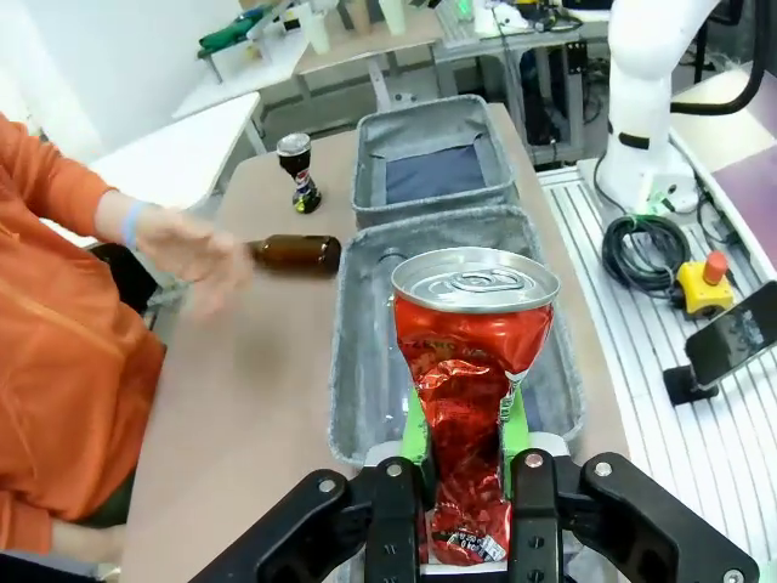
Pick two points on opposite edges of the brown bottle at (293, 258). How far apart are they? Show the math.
Physical span ≈ 5.5 cm
Opposite edges: (293, 272), (294, 235)
Span in the image = √((294 - 293)² + (272 - 235)²) = 37 px
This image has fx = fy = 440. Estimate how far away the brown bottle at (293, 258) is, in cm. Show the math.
Depth = focal length · physical span / span in the image = 440 · 5.5 / 37 = 65.4 cm
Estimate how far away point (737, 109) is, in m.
0.451
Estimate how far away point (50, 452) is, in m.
0.385
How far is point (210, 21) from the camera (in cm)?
209.4
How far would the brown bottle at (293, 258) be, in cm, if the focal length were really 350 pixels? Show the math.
Depth = focal length · physical span / span in the image = 350 · 5.5 / 37 = 52.0 cm
